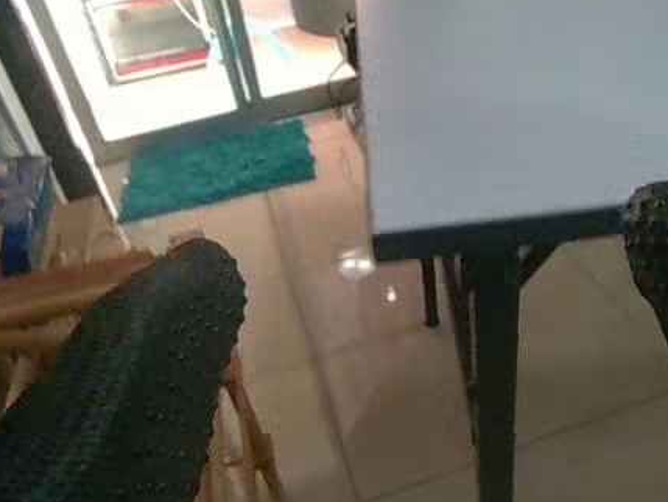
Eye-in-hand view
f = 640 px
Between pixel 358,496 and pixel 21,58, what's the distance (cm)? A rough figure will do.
102
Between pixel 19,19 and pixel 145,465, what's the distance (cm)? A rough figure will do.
137
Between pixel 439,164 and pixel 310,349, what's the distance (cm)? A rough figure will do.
86
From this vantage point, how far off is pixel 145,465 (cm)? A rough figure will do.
7
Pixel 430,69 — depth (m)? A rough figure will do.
0.36
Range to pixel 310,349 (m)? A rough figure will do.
1.11
